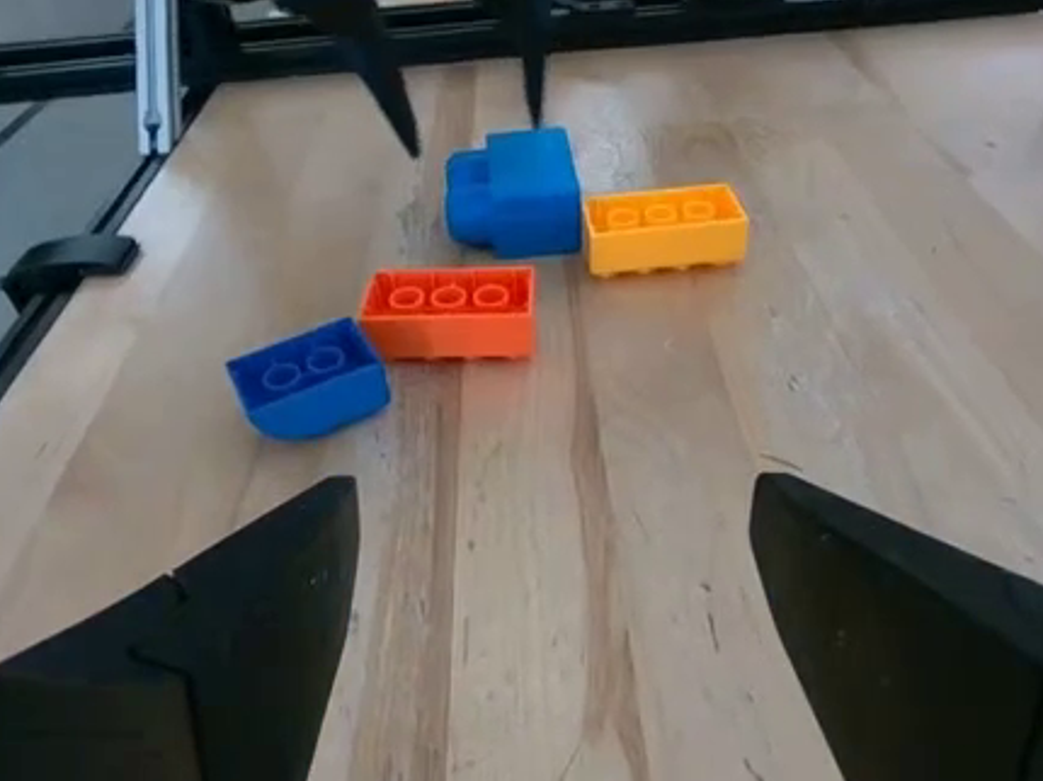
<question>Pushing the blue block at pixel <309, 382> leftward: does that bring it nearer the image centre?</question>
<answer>no</answer>
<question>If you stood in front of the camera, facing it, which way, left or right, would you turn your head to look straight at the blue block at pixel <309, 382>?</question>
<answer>right</answer>
